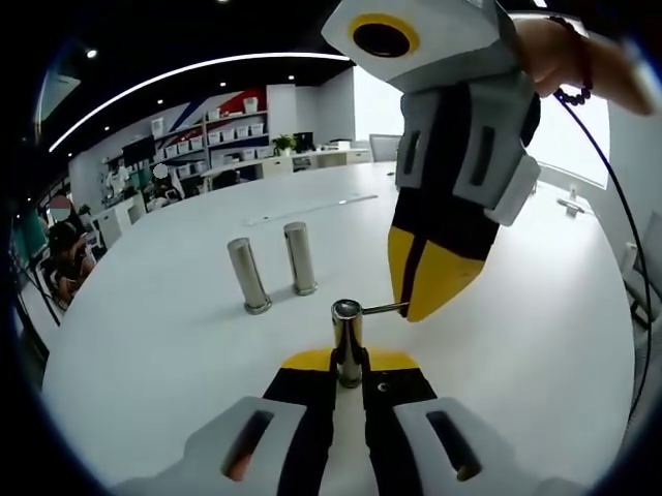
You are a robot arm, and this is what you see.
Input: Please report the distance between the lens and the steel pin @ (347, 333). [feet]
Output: 0.3 feet
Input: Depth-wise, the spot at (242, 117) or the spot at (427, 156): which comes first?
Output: the spot at (427, 156)
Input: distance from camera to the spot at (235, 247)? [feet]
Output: 0.5 feet
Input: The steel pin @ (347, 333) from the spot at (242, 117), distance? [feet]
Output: 18.3 feet
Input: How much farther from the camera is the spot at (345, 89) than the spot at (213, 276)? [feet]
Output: 11.8 feet
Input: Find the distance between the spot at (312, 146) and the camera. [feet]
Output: 11.5 feet
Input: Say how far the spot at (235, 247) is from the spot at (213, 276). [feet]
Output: 0.4 feet
